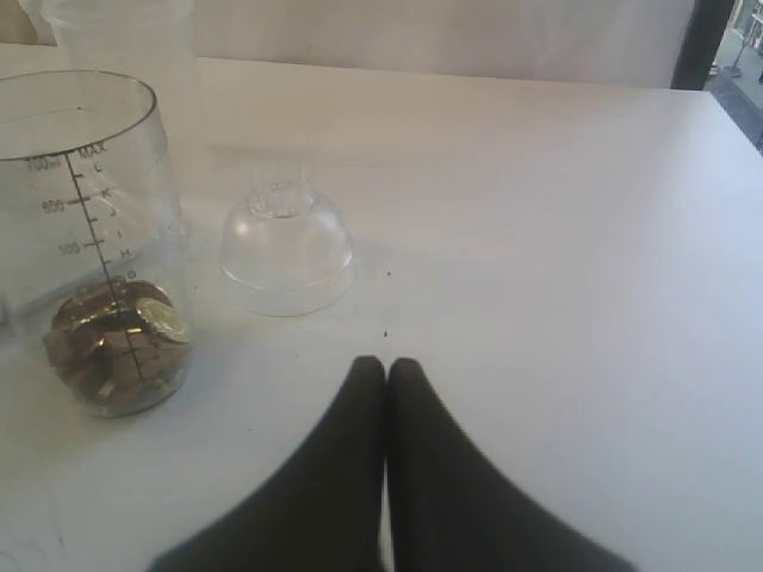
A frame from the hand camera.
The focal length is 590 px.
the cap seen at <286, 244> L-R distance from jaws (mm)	left by 54
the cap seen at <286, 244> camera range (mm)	346
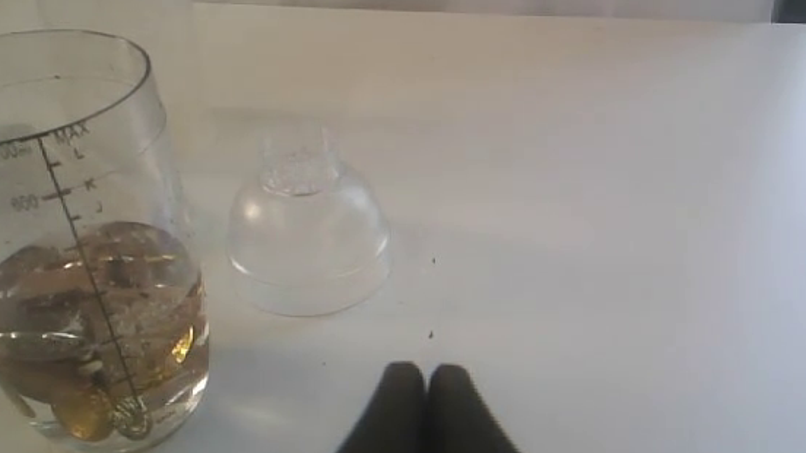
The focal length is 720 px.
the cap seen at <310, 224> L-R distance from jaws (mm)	left by 50
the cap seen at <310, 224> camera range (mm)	347
